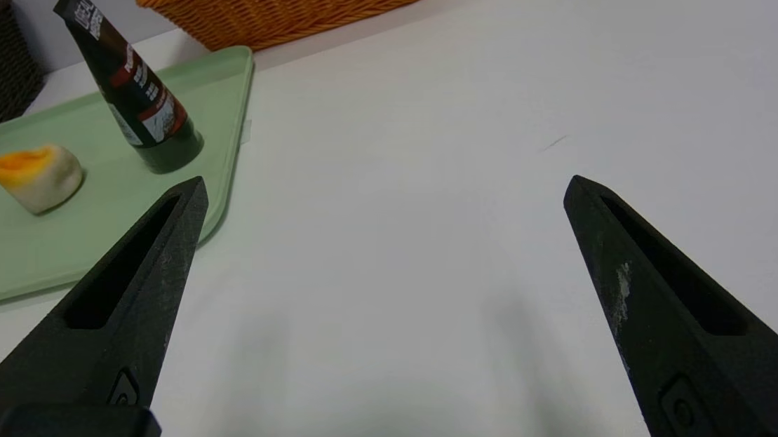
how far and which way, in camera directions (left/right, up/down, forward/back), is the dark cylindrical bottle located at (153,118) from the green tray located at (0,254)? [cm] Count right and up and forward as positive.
+12.0, +9.4, -2.0
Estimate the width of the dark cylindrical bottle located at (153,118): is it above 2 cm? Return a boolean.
True
